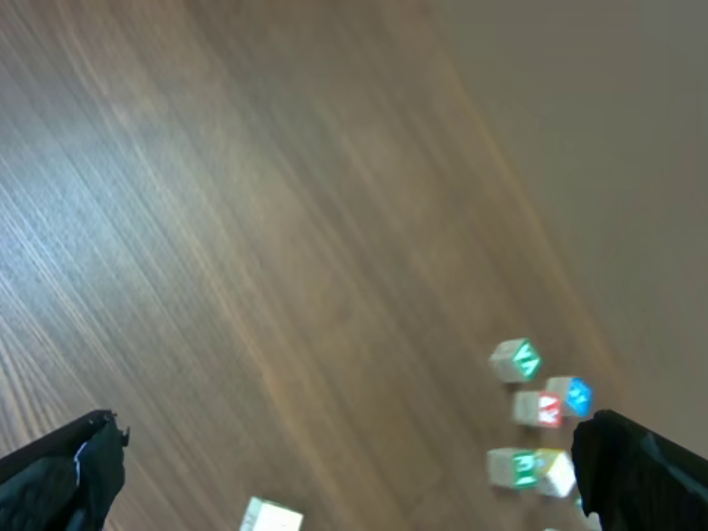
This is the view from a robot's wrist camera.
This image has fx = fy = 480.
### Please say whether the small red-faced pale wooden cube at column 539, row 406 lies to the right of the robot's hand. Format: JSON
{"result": true}

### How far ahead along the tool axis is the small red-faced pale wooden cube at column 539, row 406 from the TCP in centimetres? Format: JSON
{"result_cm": 27.6}

